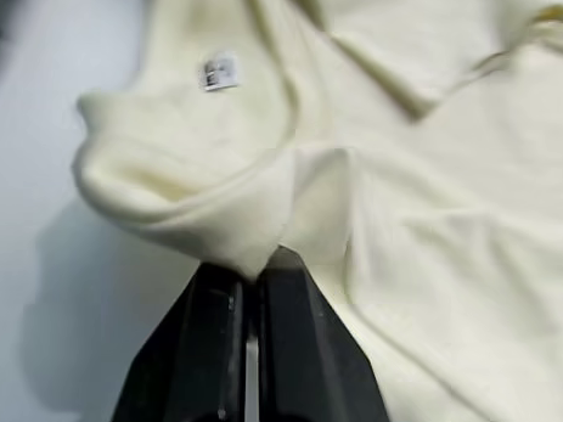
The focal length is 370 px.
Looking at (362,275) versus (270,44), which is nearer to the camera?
(362,275)

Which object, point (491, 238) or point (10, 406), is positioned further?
point (491, 238)

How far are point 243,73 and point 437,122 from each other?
0.104m

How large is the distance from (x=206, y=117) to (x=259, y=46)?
0.052 m

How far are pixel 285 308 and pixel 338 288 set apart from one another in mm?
63

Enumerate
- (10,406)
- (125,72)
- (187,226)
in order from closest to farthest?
(187,226) < (10,406) < (125,72)

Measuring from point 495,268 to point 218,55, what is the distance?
155 millimetres

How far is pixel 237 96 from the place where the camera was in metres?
0.158

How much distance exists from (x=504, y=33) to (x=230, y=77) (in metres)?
0.188

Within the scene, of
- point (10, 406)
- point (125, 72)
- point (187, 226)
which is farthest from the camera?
point (125, 72)

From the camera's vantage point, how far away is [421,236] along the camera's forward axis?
6.44 inches

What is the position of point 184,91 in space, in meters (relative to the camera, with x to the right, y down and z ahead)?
(-0.039, -0.048, 0.149)

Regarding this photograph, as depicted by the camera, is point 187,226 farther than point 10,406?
No

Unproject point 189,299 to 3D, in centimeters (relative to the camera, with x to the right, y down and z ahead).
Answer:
(-1.8, 1.7, 6.9)

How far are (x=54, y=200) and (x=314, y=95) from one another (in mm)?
118

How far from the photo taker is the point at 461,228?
0.569 ft

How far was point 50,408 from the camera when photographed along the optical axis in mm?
109

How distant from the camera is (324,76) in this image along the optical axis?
0.186 m

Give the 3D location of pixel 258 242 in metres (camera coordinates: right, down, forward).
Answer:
(-0.005, 0.007, 0.079)

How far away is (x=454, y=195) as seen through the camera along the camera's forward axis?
0.182 meters

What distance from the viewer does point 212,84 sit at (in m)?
0.155

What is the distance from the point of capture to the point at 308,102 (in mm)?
169

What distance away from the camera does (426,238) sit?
0.164 m
